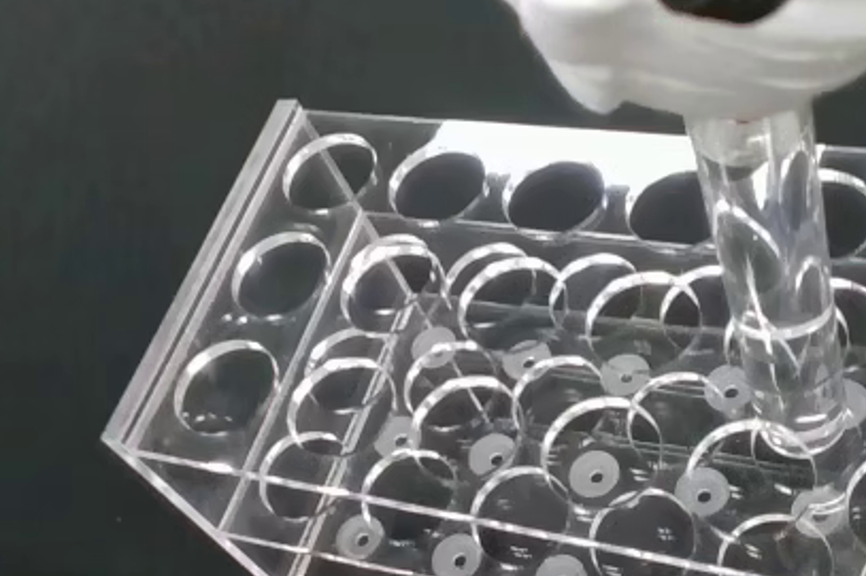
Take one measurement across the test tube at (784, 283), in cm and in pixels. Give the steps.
Physical size: about 1.5 cm
Endpoints: (727, 291), (830, 277)
Apparent size = sqrt((830 - 727)^2 + (291 - 277)^2) = 104 px
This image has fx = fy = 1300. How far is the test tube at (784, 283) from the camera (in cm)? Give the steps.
Depth = focal length * physical size / apparent size = 1300 * 1.5 / 104 = 18.8 cm
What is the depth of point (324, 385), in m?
0.26
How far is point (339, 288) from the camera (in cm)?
24.6
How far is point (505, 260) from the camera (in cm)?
25.2
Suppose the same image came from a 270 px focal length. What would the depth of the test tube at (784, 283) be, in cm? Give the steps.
Depth = focal length * physical size / apparent size = 270 * 1.5 / 104 = 3.9 cm
